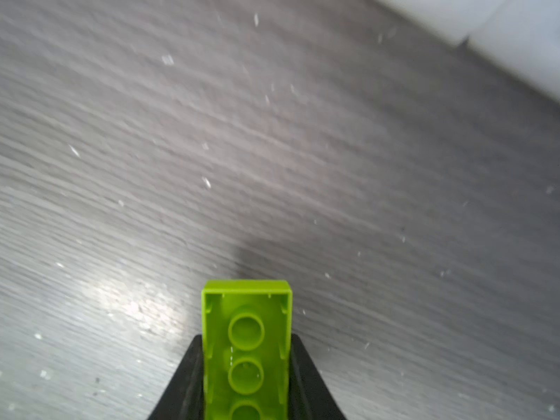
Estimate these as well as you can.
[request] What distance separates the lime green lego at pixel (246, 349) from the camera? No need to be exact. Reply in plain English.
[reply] From the lens, the lime green lego at pixel (246, 349) is about 8 centimetres away.
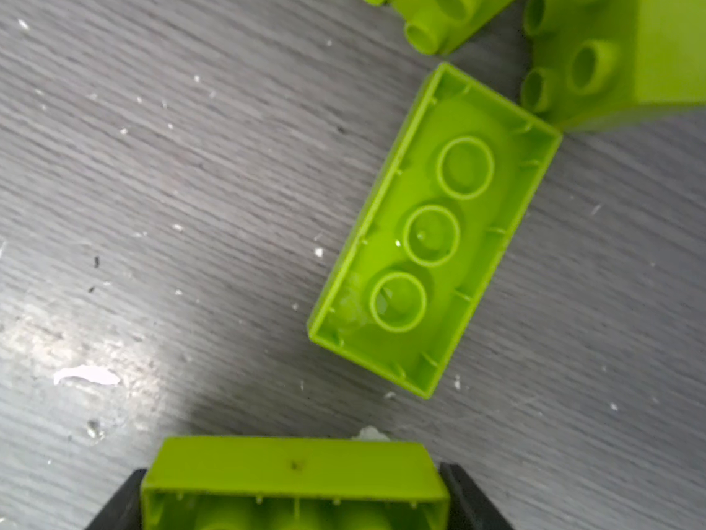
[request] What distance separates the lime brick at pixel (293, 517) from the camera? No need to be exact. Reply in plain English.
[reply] From the lens, the lime brick at pixel (293, 517) is about 9 centimetres away.
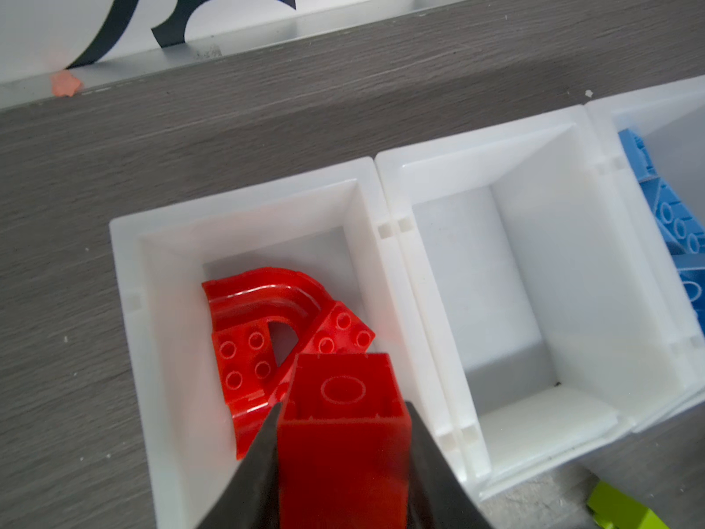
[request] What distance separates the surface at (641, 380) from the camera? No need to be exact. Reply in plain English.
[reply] From the lens, the surface at (641, 380) is about 16 centimetres away.
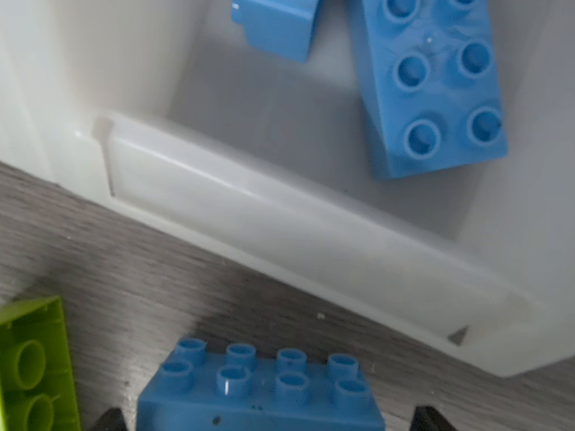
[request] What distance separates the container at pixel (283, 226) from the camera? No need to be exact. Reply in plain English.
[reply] From the lens, the container at pixel (283, 226) is about 8 centimetres away.
